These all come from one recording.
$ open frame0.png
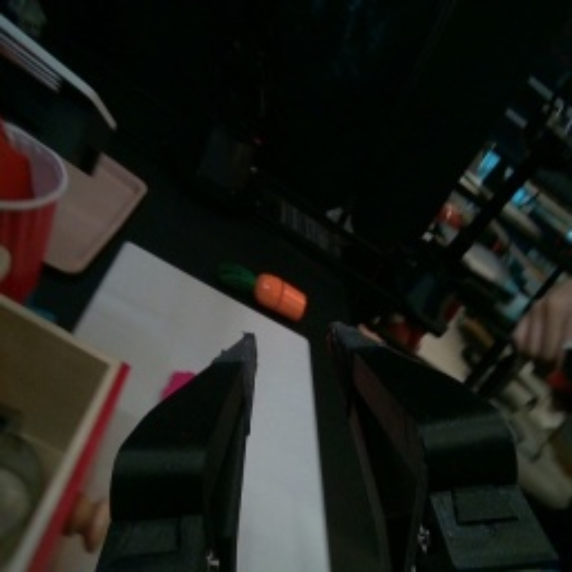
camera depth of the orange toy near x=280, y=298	51.2 cm.
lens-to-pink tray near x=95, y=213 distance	44.7 cm.
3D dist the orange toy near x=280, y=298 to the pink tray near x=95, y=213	26.0 cm.
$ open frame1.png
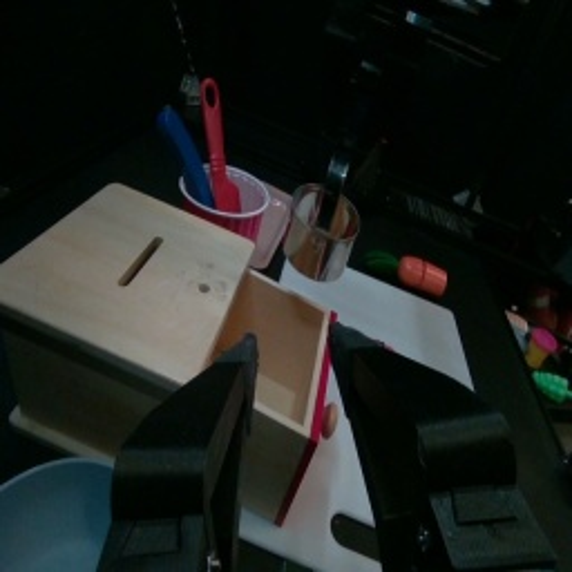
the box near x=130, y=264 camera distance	25.6 cm.
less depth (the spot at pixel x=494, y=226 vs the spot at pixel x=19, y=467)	The spot at pixel x=19, y=467.
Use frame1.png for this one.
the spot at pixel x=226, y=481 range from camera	10.7 cm.
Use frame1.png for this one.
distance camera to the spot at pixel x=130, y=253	26.4 cm.
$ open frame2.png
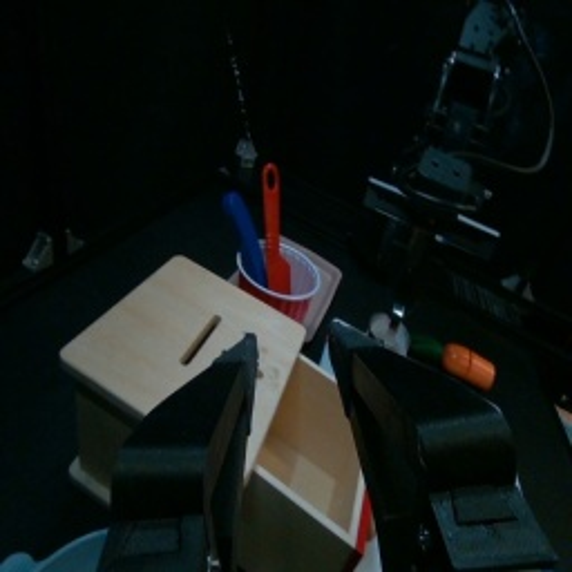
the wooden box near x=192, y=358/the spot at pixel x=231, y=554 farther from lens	The wooden box near x=192, y=358.
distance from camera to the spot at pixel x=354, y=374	11.5 cm.
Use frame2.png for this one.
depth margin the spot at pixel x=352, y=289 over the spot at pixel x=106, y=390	41.4 cm.
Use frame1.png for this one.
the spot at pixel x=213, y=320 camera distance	24.2 cm.
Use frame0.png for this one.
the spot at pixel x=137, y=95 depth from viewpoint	74.9 cm.
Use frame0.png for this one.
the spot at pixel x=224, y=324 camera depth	45.2 cm.
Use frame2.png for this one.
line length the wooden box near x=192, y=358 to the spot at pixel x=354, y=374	18.0 cm.
